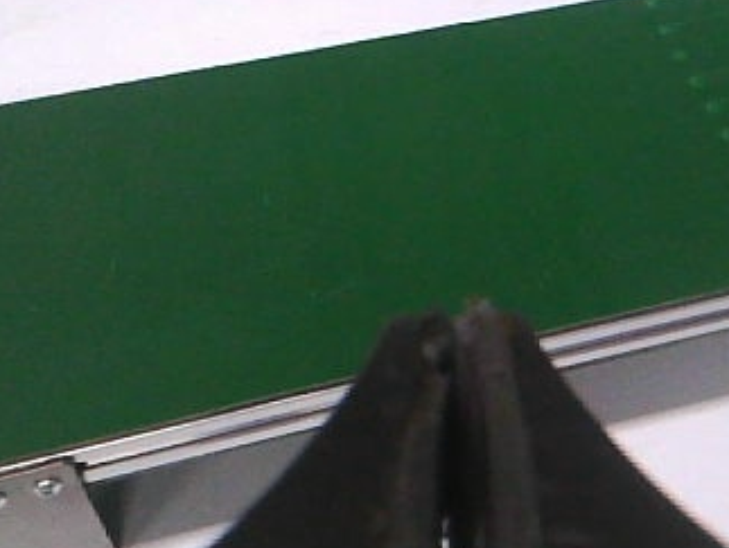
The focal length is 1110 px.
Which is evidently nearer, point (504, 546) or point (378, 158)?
point (504, 546)

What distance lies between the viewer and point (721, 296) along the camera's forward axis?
0.360 m

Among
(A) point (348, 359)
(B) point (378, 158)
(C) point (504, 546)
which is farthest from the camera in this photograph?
(B) point (378, 158)

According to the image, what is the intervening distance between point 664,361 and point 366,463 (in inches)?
14.37

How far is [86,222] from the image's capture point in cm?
39.0

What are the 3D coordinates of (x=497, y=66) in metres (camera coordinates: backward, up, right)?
(-0.425, 0.081, 0.052)

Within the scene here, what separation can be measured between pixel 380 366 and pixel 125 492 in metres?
0.328

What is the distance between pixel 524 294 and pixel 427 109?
0.090 m

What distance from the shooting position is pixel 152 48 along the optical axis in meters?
0.540

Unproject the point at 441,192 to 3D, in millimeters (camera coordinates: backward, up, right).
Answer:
(-390, 28, 27)

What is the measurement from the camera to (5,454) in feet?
1.118

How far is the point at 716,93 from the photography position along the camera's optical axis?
411 mm

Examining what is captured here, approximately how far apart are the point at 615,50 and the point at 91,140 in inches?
7.96

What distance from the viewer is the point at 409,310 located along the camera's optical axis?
1.189ft

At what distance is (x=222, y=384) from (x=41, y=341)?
6.0cm

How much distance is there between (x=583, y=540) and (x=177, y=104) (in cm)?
36.8

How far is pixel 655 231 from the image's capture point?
0.375m

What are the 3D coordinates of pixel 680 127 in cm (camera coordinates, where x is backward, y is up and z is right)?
(-40.2, 5.4, 11.7)

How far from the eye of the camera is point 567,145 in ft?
1.312

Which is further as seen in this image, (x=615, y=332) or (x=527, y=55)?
(x=527, y=55)

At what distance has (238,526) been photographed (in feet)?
0.247

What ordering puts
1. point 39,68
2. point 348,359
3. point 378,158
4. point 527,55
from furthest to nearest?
point 39,68 → point 527,55 → point 378,158 → point 348,359

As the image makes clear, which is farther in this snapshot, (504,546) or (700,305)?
(700,305)
